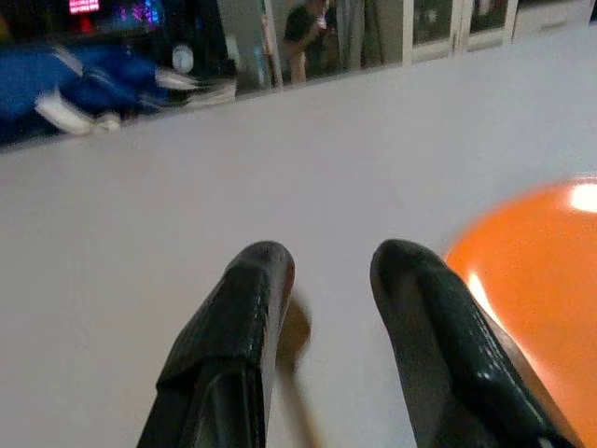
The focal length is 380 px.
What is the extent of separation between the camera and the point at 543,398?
0.191ft

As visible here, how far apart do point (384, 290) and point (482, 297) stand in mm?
138

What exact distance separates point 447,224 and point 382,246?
194mm

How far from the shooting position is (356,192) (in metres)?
0.335

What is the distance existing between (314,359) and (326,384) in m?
0.015

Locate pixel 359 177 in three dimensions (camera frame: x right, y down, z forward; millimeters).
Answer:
(54, -42, 358)

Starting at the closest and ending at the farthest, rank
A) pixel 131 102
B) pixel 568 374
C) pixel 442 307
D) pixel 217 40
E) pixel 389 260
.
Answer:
1. pixel 442 307
2. pixel 389 260
3. pixel 568 374
4. pixel 131 102
5. pixel 217 40

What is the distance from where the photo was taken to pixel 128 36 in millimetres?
833

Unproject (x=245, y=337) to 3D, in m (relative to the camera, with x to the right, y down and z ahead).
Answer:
(-0.009, 0.019, 0.061)

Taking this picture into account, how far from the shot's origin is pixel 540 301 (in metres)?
0.203

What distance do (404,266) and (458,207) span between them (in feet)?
0.764

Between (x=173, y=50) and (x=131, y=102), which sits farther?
(x=173, y=50)

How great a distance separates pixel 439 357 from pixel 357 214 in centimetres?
24.6

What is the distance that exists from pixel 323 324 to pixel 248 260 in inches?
5.46

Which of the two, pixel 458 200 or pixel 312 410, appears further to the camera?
pixel 458 200

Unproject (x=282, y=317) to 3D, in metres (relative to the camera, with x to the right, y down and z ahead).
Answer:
(-0.005, 0.024, 0.095)

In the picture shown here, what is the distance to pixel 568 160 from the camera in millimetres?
337

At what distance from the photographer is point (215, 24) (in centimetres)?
102.7

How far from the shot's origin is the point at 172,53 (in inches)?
33.86

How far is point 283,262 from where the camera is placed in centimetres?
9.7

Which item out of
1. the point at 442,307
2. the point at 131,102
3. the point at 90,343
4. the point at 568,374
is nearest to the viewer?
the point at 442,307

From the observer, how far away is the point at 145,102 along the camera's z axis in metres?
0.735

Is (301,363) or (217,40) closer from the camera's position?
(301,363)
